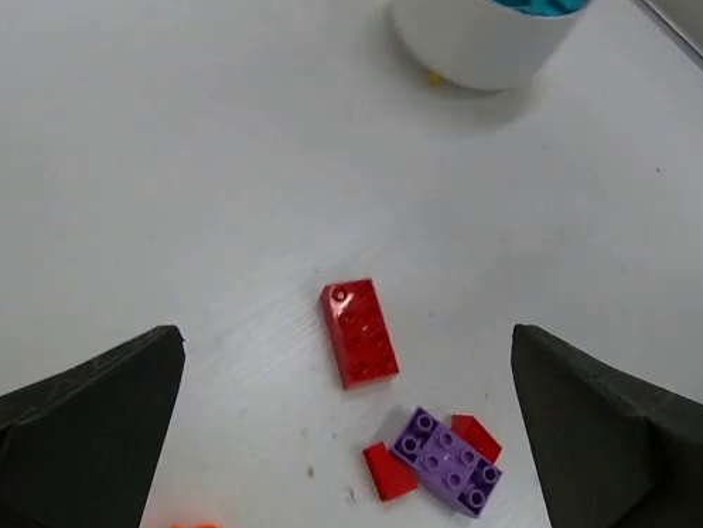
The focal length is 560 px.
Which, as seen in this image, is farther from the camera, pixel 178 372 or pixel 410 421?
pixel 410 421

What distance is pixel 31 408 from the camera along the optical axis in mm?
91

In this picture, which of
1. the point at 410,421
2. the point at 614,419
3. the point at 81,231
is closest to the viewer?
the point at 614,419

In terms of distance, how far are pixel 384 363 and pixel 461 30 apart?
0.250 metres

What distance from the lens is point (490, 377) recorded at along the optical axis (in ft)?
1.195

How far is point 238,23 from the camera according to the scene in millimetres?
447

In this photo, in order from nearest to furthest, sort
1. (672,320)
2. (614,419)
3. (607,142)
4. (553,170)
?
(614,419) < (672,320) < (553,170) < (607,142)

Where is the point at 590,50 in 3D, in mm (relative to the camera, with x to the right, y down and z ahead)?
(236, -211, 543)

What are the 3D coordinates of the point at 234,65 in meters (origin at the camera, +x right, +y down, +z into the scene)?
(-0.090, -0.151, 0.427)

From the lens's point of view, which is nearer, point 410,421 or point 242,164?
point 410,421

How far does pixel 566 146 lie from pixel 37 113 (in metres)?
0.407

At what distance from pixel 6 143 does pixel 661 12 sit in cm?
67.1

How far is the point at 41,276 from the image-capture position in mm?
326

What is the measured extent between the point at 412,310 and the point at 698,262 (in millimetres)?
265

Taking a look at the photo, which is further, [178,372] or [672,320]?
[672,320]

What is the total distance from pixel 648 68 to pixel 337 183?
37.2 cm

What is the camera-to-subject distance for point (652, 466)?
0.247ft

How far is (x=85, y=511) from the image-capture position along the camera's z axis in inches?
3.96

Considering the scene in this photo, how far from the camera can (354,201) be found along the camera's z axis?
0.399 m

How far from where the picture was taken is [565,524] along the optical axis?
0.361 ft

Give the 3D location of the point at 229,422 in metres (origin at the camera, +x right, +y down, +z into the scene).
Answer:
(-0.069, 0.090, 0.314)

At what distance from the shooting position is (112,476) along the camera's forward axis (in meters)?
0.111

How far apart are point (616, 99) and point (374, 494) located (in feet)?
1.397
